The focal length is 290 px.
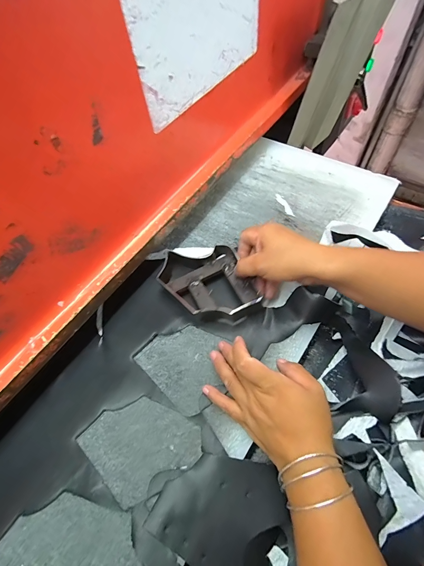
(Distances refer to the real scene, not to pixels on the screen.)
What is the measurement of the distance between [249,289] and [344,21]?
47.8 centimetres

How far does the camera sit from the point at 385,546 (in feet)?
0.910

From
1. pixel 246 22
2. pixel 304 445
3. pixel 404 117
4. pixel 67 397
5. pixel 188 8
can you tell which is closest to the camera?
pixel 304 445

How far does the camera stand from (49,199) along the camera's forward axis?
11.08 inches

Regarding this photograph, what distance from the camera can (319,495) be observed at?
0.255 metres

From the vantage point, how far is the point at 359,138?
1.619 m

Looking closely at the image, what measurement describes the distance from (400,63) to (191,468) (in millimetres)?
1840

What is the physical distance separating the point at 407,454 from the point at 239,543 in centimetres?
19.9

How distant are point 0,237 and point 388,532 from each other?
44.9cm

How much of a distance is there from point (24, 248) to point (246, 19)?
0.414m

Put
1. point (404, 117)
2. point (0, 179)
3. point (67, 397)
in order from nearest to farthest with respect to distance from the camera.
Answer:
point (0, 179) < point (67, 397) < point (404, 117)

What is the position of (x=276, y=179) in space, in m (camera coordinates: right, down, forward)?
(0.120, -0.194, 0.551)

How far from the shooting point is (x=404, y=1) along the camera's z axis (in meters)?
1.174

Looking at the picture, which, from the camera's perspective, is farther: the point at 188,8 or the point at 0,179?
the point at 188,8

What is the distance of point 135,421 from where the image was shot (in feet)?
1.133

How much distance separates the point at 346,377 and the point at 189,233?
0.317 m

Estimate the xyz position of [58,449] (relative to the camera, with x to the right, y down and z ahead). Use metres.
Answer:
(-0.175, 0.190, 0.337)

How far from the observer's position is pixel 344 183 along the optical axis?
1.751 feet

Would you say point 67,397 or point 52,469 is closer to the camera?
point 52,469

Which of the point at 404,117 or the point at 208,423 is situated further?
the point at 404,117

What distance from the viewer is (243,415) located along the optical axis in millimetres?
322

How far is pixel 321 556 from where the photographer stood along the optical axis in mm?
233

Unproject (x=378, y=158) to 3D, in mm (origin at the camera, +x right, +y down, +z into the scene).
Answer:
(939, -702, 1657)
